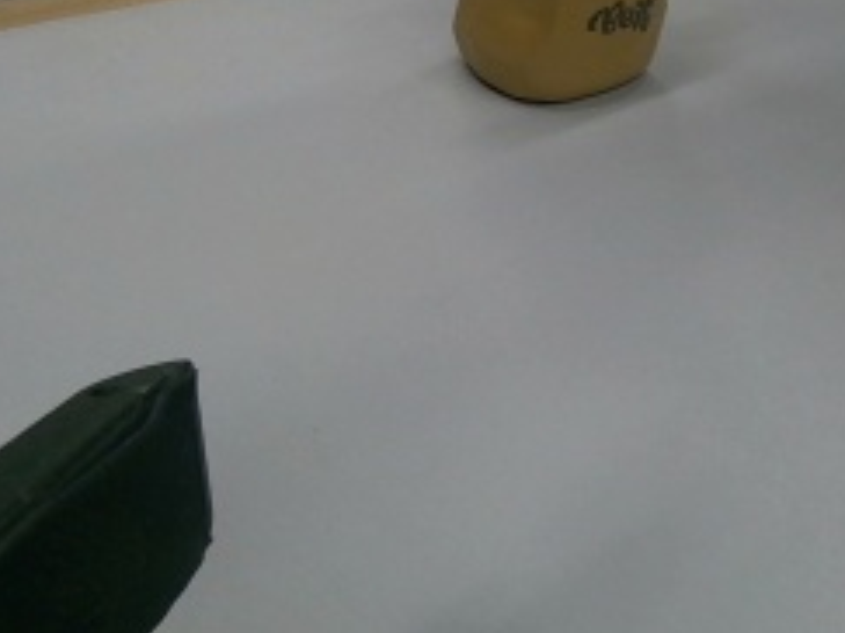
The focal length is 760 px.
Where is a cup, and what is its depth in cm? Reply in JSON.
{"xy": [561, 1], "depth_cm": 26.9}
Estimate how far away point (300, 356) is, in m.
0.19
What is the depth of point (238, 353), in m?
0.19
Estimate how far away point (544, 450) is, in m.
0.17
